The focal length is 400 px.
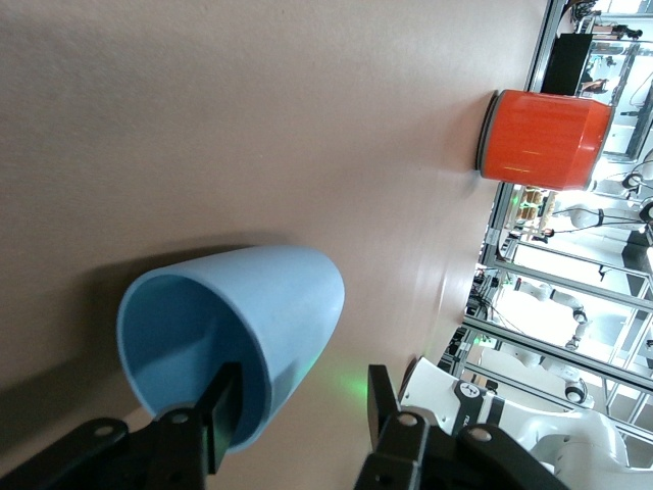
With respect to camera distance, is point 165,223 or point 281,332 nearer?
point 281,332

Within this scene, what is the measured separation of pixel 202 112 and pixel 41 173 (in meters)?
0.07

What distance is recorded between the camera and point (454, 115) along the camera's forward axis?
56.3cm

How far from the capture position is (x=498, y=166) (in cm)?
79.1

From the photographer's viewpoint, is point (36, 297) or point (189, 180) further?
point (189, 180)

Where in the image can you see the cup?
(245, 327)

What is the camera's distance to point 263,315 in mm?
143

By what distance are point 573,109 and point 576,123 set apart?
27 mm

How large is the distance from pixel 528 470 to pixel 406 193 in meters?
0.40

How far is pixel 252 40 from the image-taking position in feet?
0.62

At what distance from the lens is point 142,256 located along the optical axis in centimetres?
16.9

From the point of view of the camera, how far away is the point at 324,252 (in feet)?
1.06

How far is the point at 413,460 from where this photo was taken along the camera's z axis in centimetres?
9.2

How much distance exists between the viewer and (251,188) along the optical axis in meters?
0.22

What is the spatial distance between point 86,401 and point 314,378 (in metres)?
0.24

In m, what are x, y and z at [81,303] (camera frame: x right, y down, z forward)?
(-0.095, 0.021, 0.150)

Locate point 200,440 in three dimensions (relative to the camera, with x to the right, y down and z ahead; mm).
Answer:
(-34, 50, 103)

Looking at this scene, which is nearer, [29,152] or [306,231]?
[29,152]
